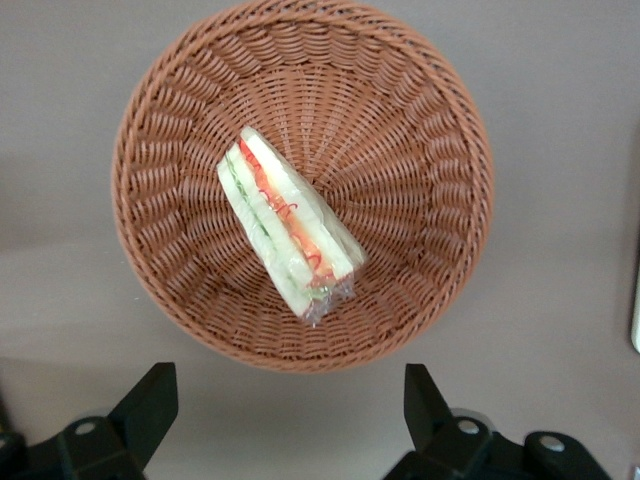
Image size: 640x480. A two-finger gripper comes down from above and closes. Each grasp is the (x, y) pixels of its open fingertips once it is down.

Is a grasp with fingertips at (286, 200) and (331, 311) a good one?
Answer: No

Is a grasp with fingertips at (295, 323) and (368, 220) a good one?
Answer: Yes

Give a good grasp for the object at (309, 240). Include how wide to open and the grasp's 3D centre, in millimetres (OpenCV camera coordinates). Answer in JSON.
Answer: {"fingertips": [[248, 269], [337, 201]], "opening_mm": 78, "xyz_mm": [-21, -6, 263]}

